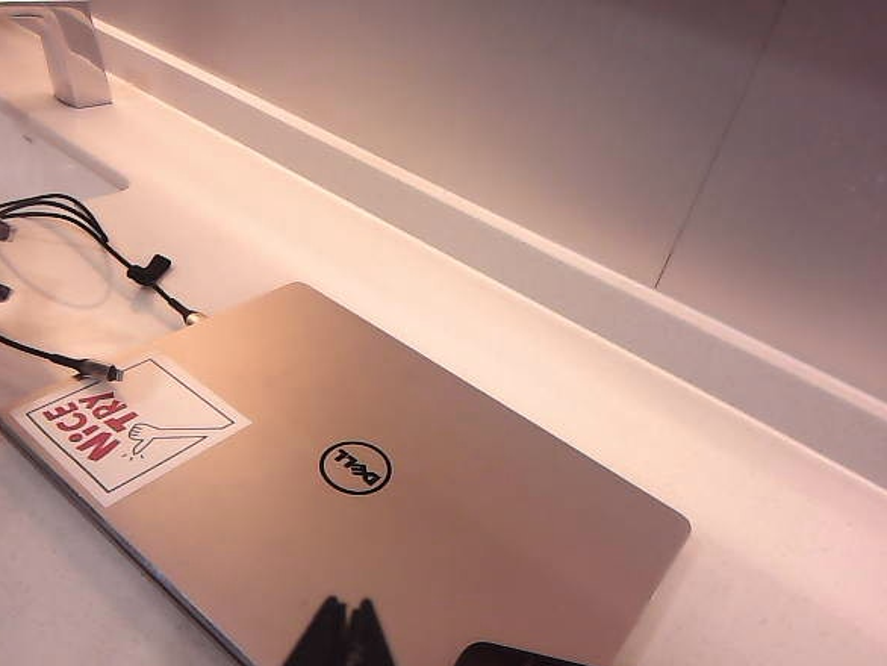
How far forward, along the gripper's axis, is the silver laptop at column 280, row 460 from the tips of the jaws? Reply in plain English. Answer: That'd be 22.7 cm.
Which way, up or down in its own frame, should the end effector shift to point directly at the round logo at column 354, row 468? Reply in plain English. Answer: In the gripper's own frame, pointing straight at the round logo at column 354, row 468 requires the gripper to move down.
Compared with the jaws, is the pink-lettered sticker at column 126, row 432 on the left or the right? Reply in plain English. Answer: It's left for the pink-lettered sticker at column 126, row 432.
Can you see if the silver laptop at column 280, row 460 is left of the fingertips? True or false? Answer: true
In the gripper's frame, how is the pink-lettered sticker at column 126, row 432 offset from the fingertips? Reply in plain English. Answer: You'd move 15.2 cm left, 14.5 cm down and 23.1 cm forward.
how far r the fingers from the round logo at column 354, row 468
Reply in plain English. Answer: 28.5 cm.
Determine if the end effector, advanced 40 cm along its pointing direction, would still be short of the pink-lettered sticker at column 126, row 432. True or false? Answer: false
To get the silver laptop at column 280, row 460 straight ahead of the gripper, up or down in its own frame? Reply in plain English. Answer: For pointing at the silver laptop at column 280, row 460, the required vertical shift in the end effector's frame is down.
